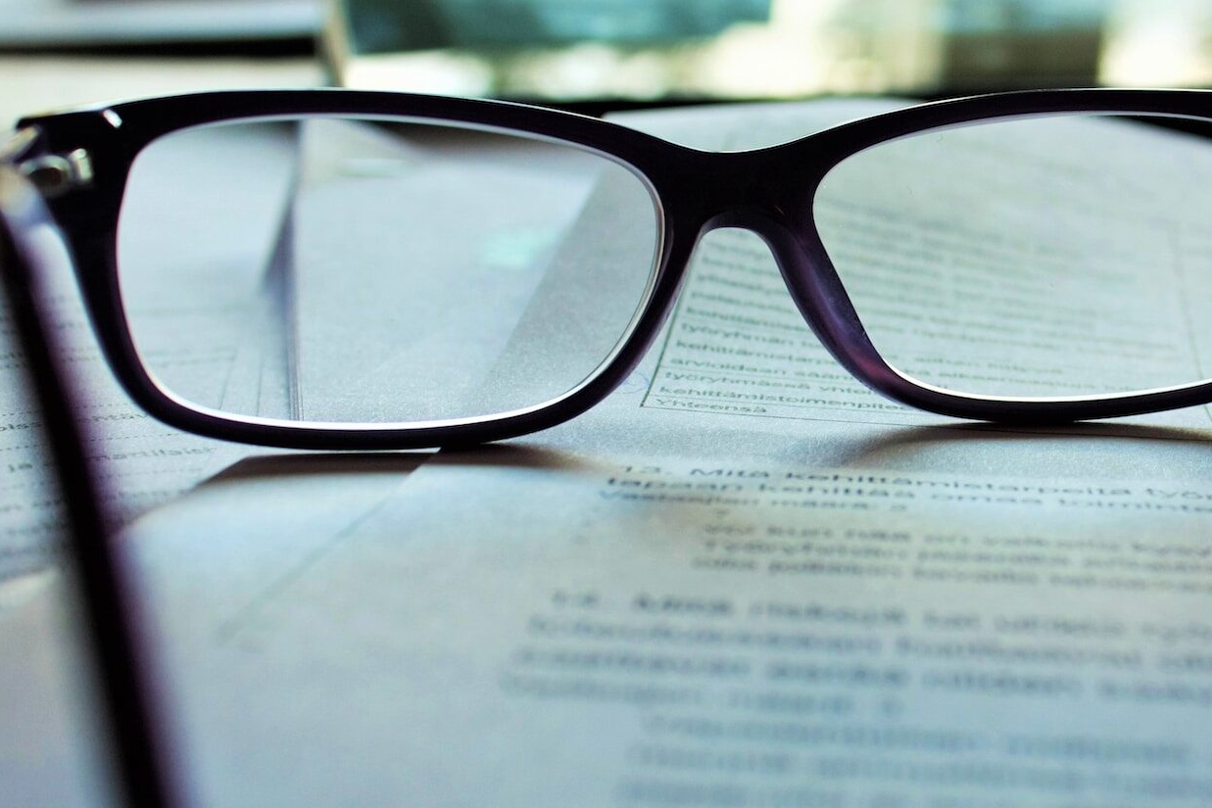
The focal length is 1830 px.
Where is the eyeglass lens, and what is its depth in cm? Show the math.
Location: (378, 267)
Edges: (119, 267), (653, 267)
Span in pixels = 653 - 119 = 534 px
Physical span: about 5.6 cm
Distance = focal length * physical span / span in pixels = 1830 * 5.6 / 534 = 19.2 cm
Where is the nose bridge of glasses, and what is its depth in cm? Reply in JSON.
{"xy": [737, 193], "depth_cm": 16.7}
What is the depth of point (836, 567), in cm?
13.6
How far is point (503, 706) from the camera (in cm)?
12.1
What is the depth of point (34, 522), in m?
0.147
